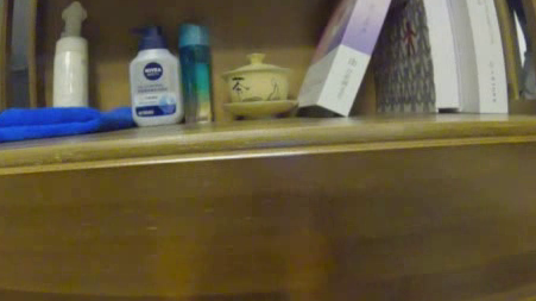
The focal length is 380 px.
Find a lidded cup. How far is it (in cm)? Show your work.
Pixel: (257, 82)
Opposite edges: (227, 88), (290, 84)
Size in the image = √((290 − 227)² + (88 − 84)²) = 63 px
Real size ≈ 7.0 cm
Distance = focal length × real size / size in the image = 380 × 7.0 / 63 = 42.2 cm
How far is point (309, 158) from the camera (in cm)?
13.6
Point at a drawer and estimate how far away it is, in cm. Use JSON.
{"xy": [233, 276], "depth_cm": 14.4}
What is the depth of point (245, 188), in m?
0.137
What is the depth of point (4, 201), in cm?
14.0
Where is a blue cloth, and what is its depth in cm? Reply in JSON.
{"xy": [48, 123], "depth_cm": 34.6}
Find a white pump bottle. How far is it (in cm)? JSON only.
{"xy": [70, 57], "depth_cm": 42.6}
